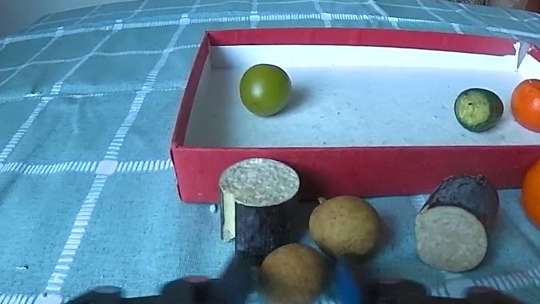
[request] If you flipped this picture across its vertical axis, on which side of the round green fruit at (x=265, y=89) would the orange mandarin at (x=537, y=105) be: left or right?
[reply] left
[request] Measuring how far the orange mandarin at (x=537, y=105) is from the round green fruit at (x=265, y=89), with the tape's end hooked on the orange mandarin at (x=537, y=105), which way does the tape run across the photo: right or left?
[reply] left
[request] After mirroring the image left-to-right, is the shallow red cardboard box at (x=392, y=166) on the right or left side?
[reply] left
